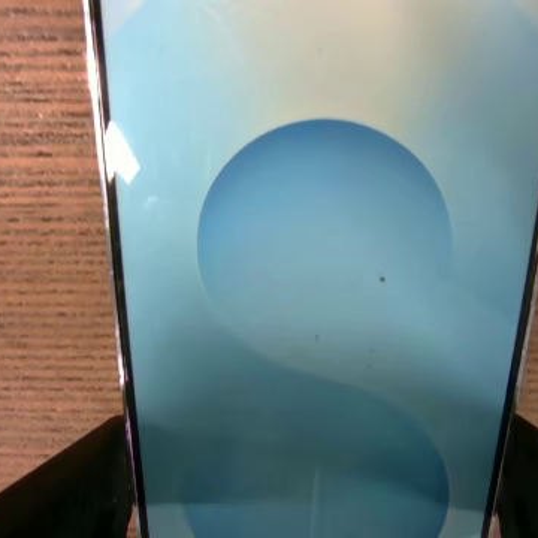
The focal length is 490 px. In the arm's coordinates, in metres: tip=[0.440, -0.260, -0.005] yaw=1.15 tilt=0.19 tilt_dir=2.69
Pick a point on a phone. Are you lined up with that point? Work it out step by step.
Phone: pixel (331, 132)
Spot straight below the gripper: (311, 441)
Error right in the image ≈ 0.002 m
Error up in the image ≈ 0.059 m
Image right, in the arm's axes = (cos(yaw), sin(yaw)) = (cos(1.15), sin(1.15)) = (0.408, 0.913)
Image up, in the arm's axes = (-sin(yaw), cos(yaw)) = (-0.913, 0.408)
Move = error right × image right + error up × image up = 0.002 × (0.408, 0.913) + 0.059 × (-0.913, 0.408) = (-0.053, 0.026) m
New position = tip + move = (0.440, -0.260) + (-0.053, 0.026) = (0.387, -0.234) m
Distance to move = √((-0.053)² + 0.026²) = 0.059 m
Lined up (within 0.02 m)? 0.059 ≥ 0.02, so no
